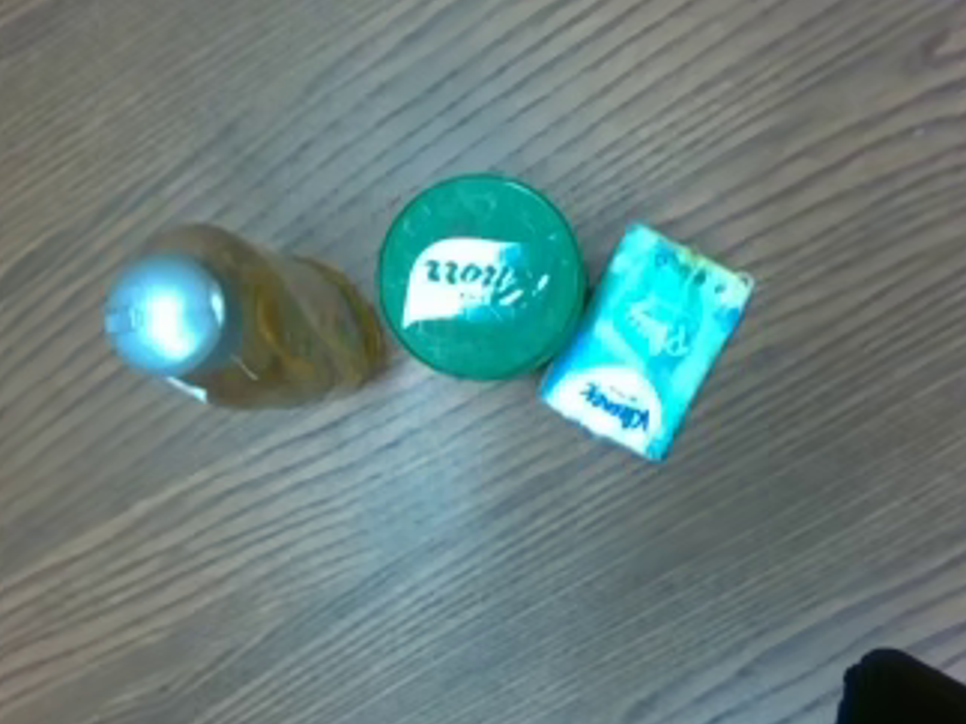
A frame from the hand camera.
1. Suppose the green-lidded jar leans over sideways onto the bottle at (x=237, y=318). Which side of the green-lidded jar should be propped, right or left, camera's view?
left
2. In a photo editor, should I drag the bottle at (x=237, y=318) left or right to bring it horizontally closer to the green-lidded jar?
right
